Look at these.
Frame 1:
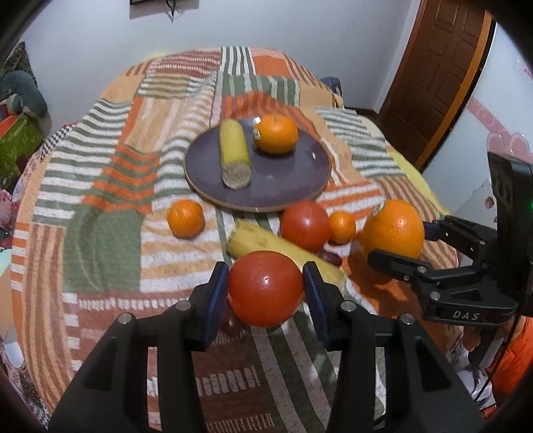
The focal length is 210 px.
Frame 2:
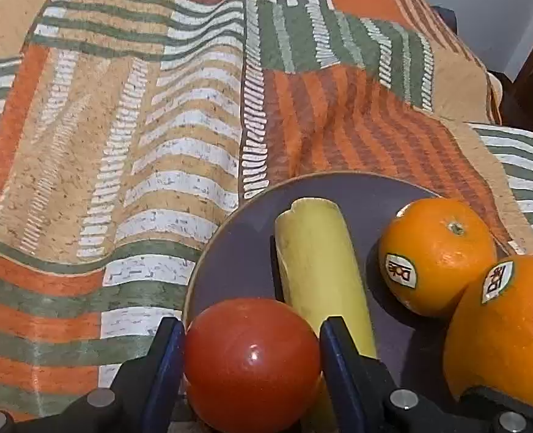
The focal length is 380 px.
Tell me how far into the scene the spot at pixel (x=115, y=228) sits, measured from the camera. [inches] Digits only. 7.0
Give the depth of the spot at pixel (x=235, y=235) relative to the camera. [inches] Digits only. 7.1
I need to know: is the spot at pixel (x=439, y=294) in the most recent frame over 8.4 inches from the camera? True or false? false
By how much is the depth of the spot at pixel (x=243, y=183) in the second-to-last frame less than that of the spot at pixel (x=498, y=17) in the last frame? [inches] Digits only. 47.6
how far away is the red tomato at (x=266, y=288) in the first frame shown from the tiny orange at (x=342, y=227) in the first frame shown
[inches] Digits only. 4.8
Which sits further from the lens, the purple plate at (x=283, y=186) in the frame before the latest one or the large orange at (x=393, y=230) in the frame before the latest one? purple plate
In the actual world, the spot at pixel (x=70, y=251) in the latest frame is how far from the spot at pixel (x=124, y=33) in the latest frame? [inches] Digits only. 8.3
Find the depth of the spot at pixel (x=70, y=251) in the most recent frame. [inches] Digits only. 6.9
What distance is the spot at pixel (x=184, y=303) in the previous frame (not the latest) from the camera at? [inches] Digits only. 3.0
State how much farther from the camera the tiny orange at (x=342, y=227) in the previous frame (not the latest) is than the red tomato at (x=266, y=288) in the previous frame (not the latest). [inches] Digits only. 3.7
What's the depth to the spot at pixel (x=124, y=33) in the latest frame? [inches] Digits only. 11.2
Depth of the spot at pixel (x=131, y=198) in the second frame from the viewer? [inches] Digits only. 7.4
